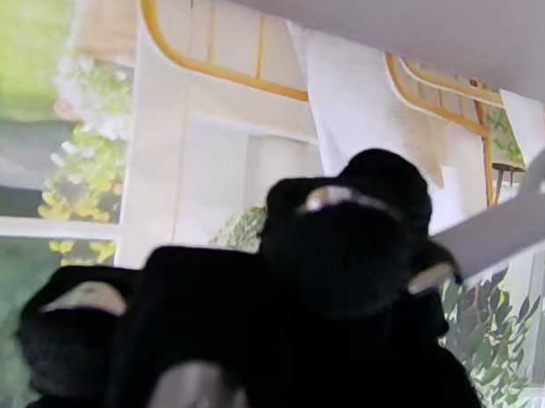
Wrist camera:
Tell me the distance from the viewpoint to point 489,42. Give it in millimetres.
444mm
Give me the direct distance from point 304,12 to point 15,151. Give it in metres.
0.262m
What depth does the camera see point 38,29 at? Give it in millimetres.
354mm
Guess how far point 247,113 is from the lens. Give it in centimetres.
45.8cm
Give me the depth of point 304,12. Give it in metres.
0.423m
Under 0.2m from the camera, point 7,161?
No
